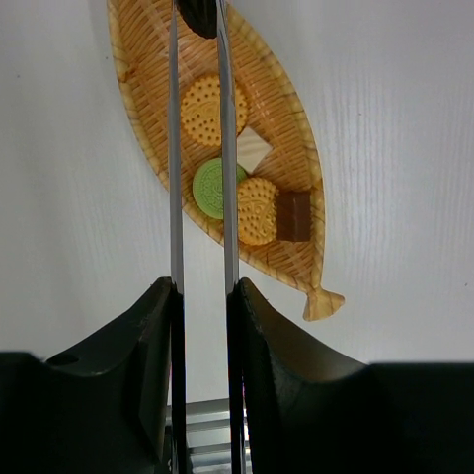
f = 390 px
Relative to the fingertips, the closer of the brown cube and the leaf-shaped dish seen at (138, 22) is the brown cube.
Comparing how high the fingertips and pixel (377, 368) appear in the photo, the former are higher.
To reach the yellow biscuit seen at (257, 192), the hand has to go right.
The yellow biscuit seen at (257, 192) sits 28 cm from the camera.
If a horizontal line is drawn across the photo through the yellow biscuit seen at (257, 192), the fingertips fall below it.
